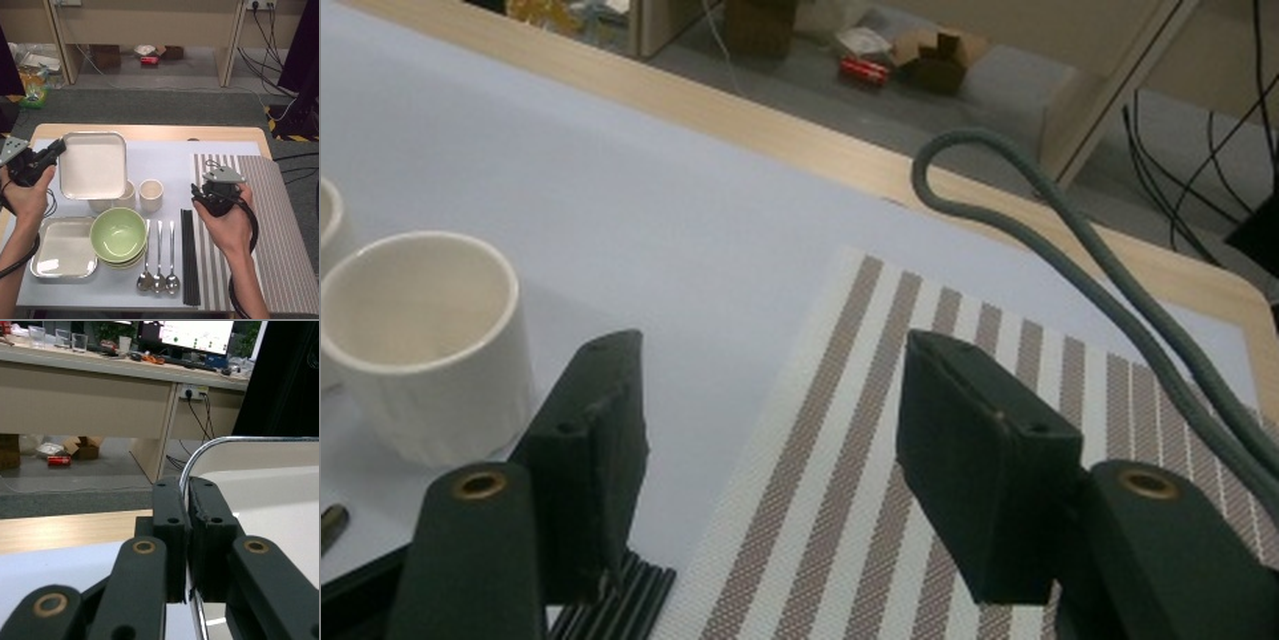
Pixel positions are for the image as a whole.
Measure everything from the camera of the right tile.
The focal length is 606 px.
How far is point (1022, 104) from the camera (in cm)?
192.4
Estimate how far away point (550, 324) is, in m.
0.281
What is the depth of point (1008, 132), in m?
1.804
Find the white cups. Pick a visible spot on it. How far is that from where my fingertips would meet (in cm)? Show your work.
Where the fingertips would meet: at (765, 370), depth ≈ 11.2 cm
White cups: at (419, 340), depth ≈ 24.0 cm
Ahead = object depth - fingertip depth = 24.0 - 11.2 = 12.8 cm
Right of the fingertips ≈ -12.8 cm
Down from the fingertips ≈ -0.4 cm
Distance = sqrt(ahead^2 + right^2 + down^2) = sqrt(12.8^2 + (-12.8)^2 + (-0.4)^2) = 18.1 cm
